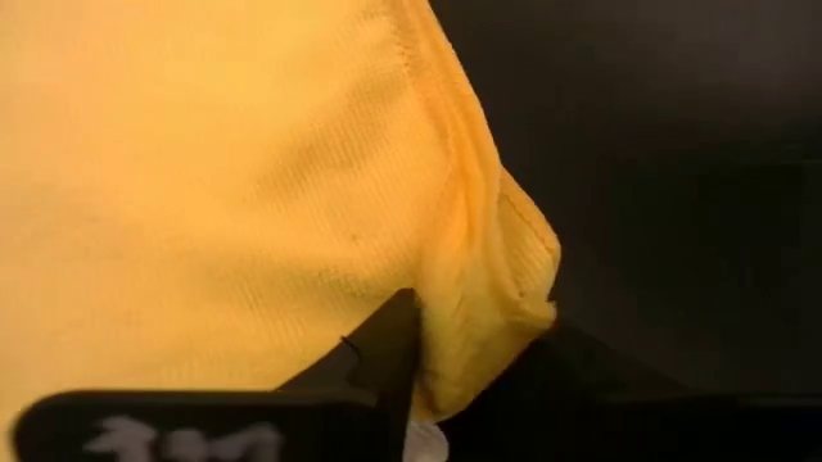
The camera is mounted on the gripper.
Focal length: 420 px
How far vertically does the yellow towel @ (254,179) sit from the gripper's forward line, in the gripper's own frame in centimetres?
up: 2.7 centimetres

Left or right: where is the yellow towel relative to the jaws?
left

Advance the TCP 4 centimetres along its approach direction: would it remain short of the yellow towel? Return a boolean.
false

